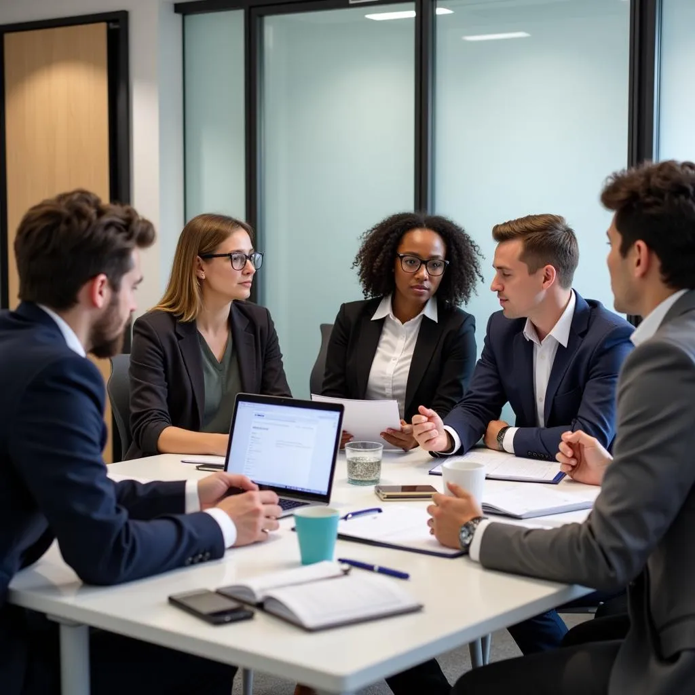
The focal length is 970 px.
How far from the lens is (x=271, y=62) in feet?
17.3

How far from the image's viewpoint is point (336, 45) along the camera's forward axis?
5086mm

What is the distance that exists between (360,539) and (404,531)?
105 millimetres

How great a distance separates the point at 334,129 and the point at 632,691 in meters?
4.00

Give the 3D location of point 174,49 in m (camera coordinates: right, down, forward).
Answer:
(-0.98, -1.68, 5.43)

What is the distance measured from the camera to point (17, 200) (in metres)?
5.84

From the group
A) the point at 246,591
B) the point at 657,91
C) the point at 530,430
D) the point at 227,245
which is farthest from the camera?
the point at 657,91

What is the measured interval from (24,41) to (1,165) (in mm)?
759

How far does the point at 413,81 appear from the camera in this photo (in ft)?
16.0

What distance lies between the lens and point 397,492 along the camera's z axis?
2250mm

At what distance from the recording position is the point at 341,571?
5.50 ft

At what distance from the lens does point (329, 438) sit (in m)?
2.14

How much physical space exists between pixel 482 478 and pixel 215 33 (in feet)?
13.3

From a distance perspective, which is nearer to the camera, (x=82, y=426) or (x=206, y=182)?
(x=82, y=426)

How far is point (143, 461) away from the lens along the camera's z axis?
2717 mm

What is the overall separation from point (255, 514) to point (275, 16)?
3.96 m

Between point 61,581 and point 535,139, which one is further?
point 535,139

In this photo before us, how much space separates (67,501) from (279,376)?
5.78 feet

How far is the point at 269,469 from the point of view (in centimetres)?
220

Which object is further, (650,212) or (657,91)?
(657,91)

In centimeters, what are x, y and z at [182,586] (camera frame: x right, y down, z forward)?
(-28, 41, 166)

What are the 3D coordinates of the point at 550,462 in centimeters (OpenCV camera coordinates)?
(56, 32, 267)

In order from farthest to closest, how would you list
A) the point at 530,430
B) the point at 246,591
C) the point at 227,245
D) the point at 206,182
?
1. the point at 206,182
2. the point at 227,245
3. the point at 530,430
4. the point at 246,591
